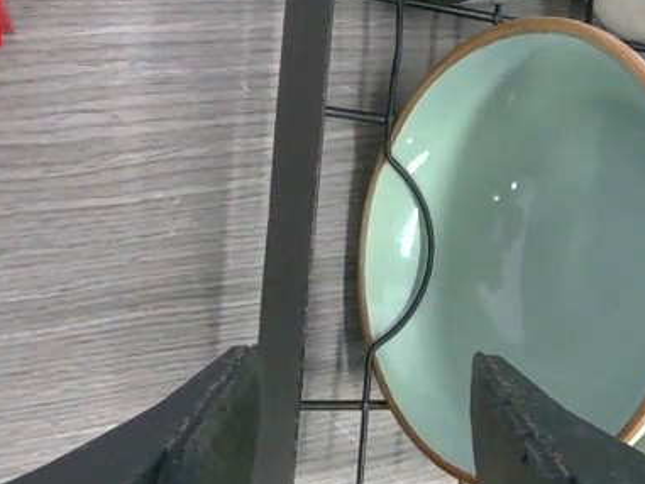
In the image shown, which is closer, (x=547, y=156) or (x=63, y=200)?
(x=547, y=156)

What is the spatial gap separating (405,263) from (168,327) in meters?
0.08

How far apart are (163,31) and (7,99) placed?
0.05 m

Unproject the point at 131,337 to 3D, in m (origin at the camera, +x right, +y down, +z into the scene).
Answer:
(-0.059, 0.030, 0.230)

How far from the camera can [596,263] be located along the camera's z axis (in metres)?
0.19

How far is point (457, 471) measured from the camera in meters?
0.19

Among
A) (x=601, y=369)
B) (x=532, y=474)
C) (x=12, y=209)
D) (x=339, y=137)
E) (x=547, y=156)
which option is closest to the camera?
(x=532, y=474)

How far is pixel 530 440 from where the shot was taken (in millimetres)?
93

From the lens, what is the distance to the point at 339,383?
249 millimetres

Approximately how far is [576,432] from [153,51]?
0.596ft

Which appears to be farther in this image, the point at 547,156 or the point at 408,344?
the point at 408,344

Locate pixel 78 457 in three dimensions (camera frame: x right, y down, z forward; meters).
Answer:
(-0.030, 0.027, 0.092)

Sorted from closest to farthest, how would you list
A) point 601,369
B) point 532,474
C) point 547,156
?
1. point 532,474
2. point 601,369
3. point 547,156

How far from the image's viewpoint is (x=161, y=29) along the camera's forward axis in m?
0.23

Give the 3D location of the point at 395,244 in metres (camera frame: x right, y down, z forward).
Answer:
(0.024, 0.001, 0.237)

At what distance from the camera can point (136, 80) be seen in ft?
0.76

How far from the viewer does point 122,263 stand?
0.23m

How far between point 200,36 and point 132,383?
4.36 inches

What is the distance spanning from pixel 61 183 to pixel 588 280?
0.15m

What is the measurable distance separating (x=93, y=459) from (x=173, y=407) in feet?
0.07

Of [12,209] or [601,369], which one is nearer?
[601,369]

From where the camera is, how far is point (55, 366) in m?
0.22

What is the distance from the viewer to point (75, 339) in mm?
226
